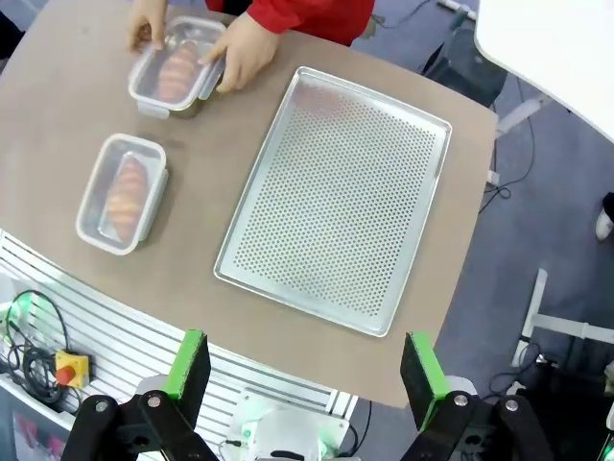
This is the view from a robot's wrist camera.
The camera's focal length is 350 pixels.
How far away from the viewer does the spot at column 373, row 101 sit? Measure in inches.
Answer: 23.5 inches from the camera.
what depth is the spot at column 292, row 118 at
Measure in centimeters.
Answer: Approximately 58.9 centimeters.
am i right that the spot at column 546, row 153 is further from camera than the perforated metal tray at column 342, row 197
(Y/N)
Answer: Y
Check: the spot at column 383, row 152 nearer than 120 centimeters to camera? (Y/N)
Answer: Y
